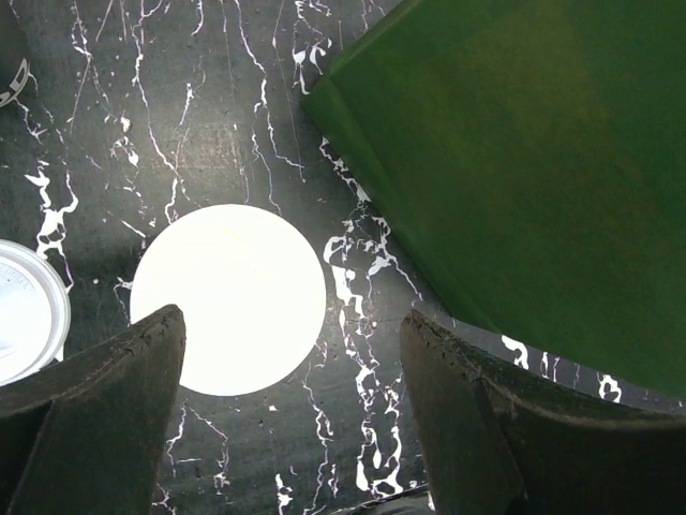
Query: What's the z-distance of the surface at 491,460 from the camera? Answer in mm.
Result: 82
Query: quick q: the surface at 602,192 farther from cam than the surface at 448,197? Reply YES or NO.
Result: NO
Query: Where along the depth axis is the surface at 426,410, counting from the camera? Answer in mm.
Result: 121
